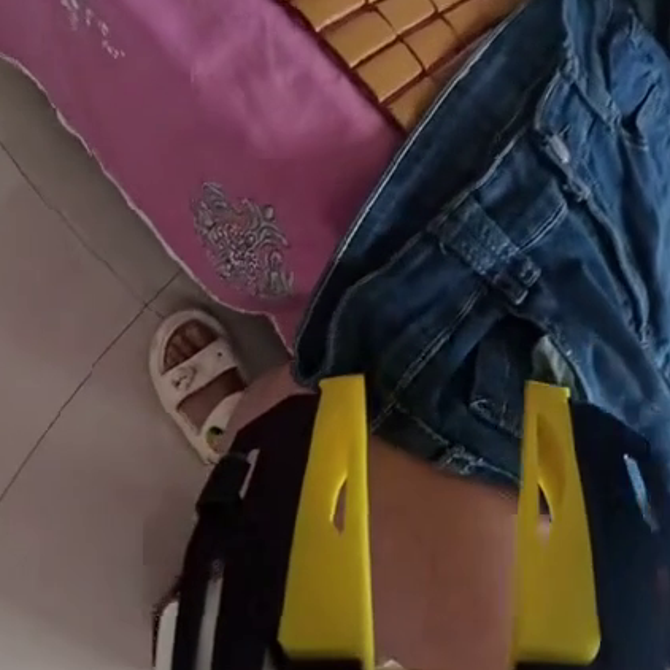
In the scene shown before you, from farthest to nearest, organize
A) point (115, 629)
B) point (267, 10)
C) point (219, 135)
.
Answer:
point (115, 629) > point (219, 135) > point (267, 10)

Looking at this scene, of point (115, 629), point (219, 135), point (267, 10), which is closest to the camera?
point (267, 10)

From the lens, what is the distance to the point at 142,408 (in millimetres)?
708

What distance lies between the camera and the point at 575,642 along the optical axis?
0.163 ft

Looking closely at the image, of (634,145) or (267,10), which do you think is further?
(634,145)

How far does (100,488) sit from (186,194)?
0.52m

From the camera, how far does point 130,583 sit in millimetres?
667

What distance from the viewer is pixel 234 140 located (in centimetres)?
27.7

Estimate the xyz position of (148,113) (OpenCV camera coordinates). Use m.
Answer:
(-0.150, -0.168, 0.317)

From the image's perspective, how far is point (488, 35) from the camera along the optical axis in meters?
0.26

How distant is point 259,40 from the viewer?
22.4cm

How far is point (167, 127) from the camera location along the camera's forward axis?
0.32 m

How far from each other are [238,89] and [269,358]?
0.57m

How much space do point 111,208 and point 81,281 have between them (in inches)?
4.97

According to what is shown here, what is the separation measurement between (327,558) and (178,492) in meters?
0.73

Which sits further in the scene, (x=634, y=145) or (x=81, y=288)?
(x=81, y=288)

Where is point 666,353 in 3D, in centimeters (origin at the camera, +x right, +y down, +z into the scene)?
(29.3, 1.1, 32.6)

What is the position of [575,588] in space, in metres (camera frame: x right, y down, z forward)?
(0.037, 0.042, 0.058)

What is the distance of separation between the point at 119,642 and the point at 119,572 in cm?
13.6

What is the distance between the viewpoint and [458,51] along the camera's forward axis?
259 mm

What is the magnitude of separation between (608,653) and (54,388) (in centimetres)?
77.9

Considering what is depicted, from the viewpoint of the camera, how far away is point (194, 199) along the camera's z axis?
15.24 inches

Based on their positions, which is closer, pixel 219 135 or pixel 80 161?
pixel 219 135
